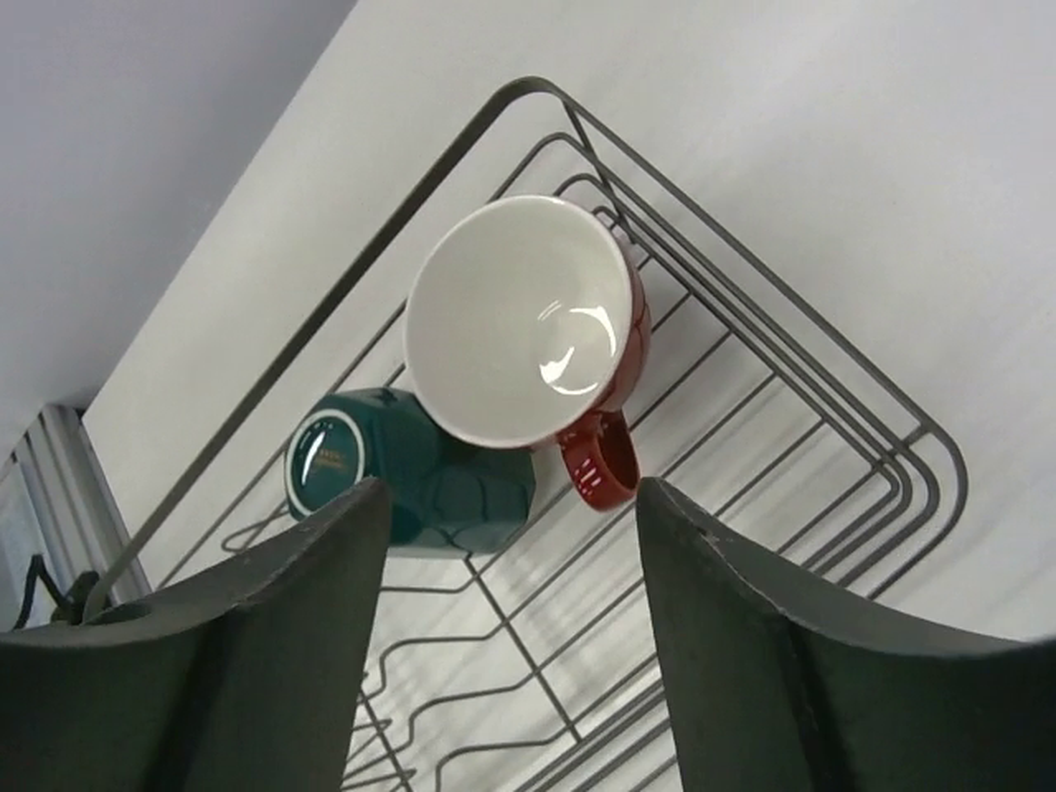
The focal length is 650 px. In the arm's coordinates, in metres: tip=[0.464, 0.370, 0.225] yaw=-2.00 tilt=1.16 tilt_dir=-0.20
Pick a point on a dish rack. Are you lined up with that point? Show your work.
Dish rack: pixel (512, 677)
Where the gripper would land if lowered vertically: (705, 523)
Gap right in the picture ≈ -0.114 m
Gap up in the picture ≈ -0.083 m
Picture right, in the arm's axes = (cos(yaw), sin(yaw)) = (cos(-2.00), sin(-2.00)) = (-0.416, -0.909)
Picture up, in the arm's axes = (-sin(yaw), cos(yaw)) = (0.909, -0.416)
Move = gap right · picture right + gap up · picture up = -0.114 · (-0.416, -0.909) + (-0.083) · (0.909, -0.416) = (-0.028, 0.138) m
Target = tip + move = (0.464, 0.370) + (-0.028, 0.138) = (0.436, 0.508) m
Distance to move = √((-0.028)² + 0.138²) = 0.141 m
Lined up (within 0.02 m)? 0.141 ≥ 0.02, so no
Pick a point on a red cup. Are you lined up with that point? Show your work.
Red cup: pixel (525, 334)
Where the gripper would land if lowered vertically: (705, 523)
Gap right in the picture ≈ -0.076 m
Gap up in the picture ≈ 0.097 m
Picture right, in the arm's axes = (cos(yaw), sin(yaw)) = (cos(-2.00), sin(-2.00)) = (-0.416, -0.909)
Picture up, in the arm's axes = (-sin(yaw), cos(yaw)) = (0.909, -0.416)
Move = gap right · picture right + gap up · picture up = -0.076 · (-0.416, -0.909) + 0.097 · (0.909, -0.416) = (0.120, 0.029) m
Target = tip + move = (0.464, 0.370) + (0.120, 0.029) = (0.584, 0.399) m
Distance to move = √(0.120² + 0.029²) = 0.123 m
Lined up (within 0.02 m)? 0.123 ≥ 0.02, so no
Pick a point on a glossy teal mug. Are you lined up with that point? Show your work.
Glossy teal mug: pixel (459, 494)
Where the gripper would land if lowered vertically: (705, 523)
Gap right in the picture ≈ -0.095 m
Gap up in the picture ≈ 0.013 m
Picture right, in the arm's axes = (cos(yaw), sin(yaw)) = (cos(-2.00), sin(-2.00)) = (-0.416, -0.909)
Picture up, in the arm's axes = (-sin(yaw), cos(yaw)) = (0.909, -0.416)
Move = gap right · picture right + gap up · picture up = -0.095 · (-0.416, -0.909) + 0.013 · (0.909, -0.416) = (0.051, 0.081) m
Target = tip + move = (0.464, 0.370) + (0.051, 0.081) = (0.515, 0.451) m
Distance to move = √(0.051² + 0.081²) = 0.096 m
Lined up (within 0.02 m)? 0.096 ≥ 0.02, so no
